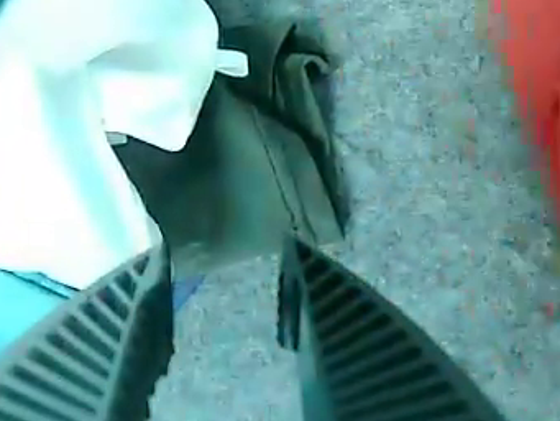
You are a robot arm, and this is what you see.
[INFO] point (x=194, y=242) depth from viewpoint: 0.282 m
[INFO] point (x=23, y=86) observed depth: 0.225 m
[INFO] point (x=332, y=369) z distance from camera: 0.102 m
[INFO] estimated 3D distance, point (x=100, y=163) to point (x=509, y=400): 0.175 m
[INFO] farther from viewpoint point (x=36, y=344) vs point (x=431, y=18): point (x=431, y=18)
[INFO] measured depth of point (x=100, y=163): 0.236 m
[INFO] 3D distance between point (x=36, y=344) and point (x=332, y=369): 0.040 m
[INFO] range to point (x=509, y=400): 0.294 m
